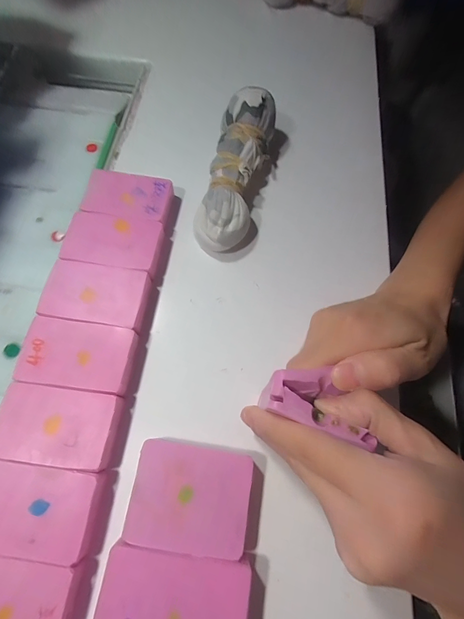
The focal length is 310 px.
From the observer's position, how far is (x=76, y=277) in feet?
0.742

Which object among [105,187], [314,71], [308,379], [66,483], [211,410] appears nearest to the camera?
[308,379]

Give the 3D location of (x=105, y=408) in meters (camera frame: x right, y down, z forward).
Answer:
(-0.081, 0.063, 0.196)

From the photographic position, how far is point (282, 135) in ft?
1.024

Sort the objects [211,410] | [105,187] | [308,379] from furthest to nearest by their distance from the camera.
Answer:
[105,187]
[211,410]
[308,379]

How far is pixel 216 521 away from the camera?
0.574ft

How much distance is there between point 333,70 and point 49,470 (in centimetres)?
59.3

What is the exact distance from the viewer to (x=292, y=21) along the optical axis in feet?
1.285

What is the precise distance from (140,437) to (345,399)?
5.31 inches

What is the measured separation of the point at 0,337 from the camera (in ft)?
0.715

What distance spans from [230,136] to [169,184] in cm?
6.7

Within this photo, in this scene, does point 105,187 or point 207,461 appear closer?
point 207,461

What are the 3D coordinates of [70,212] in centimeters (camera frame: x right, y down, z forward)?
(-13.6, -8.1, 25.9)

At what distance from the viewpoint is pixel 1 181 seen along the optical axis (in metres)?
0.263

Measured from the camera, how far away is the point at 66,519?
172mm

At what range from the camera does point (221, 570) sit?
166 millimetres

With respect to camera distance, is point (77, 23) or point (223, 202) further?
point (77, 23)

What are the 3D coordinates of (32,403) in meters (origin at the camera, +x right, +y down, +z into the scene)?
(-0.125, 0.059, 0.193)

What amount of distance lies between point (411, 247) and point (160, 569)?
0.278m

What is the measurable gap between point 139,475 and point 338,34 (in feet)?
1.760

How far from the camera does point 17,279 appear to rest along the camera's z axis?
234 millimetres

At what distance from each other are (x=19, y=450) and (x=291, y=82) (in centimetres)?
60.8

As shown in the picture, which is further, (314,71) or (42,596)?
(314,71)
